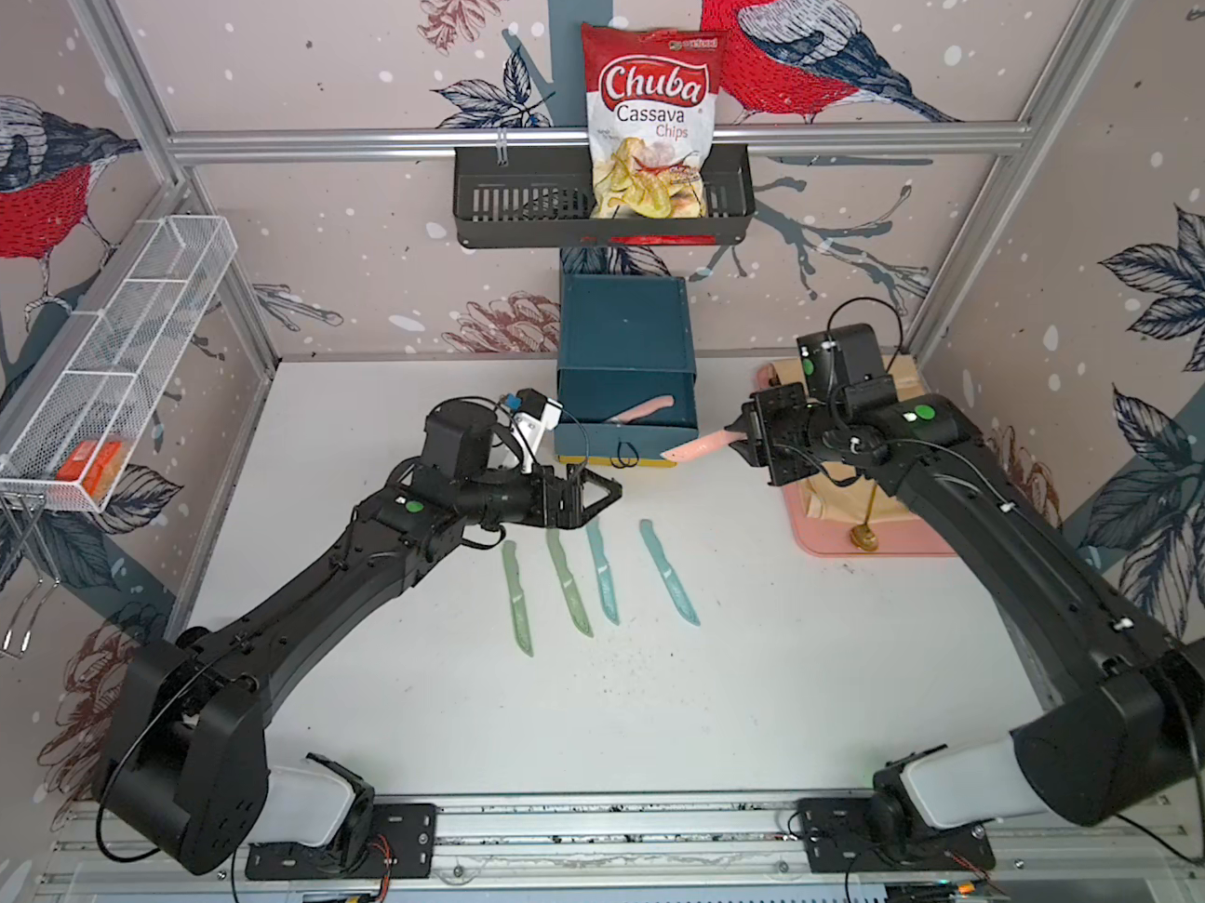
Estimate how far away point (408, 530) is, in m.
0.584
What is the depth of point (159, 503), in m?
0.961
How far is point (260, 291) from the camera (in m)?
1.175
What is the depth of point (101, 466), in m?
0.675
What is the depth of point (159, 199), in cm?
94.6
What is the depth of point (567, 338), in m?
0.949
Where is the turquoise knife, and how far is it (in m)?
(651, 537), 0.991 m
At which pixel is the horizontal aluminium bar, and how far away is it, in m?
(180, 134), 0.944 m
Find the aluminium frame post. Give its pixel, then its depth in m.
(142, 93), 0.876 m
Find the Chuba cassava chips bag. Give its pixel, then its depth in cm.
(652, 95), 83.5 cm
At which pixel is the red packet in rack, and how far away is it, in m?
(90, 464), 0.649 m
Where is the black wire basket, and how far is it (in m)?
(510, 195), 0.958 m
